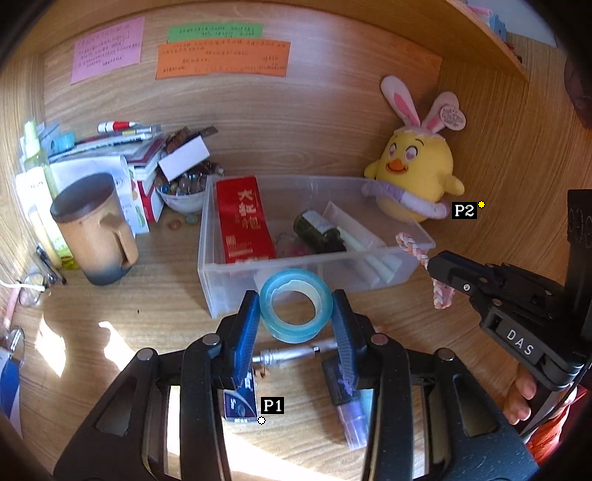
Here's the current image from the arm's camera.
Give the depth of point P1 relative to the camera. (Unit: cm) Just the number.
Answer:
14.3
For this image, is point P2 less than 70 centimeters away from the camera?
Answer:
yes
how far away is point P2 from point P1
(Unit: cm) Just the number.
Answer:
44.6
